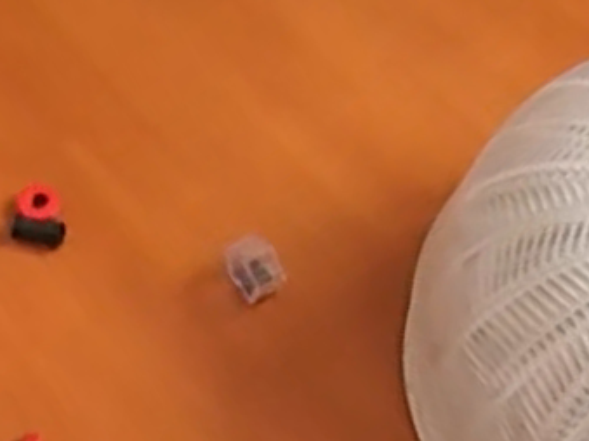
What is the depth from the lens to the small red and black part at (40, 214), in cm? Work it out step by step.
Edges: (36, 185), (36, 249)
Actual size parallel to the image plane ≈ 3.2 cm
Size in the image = 249 − 185 = 64 px
Focal length ≈ 1170 px
Depth = focal length × actual size ÷ size in the image = 1170 × 3.2 ÷ 64 = 58.5 cm
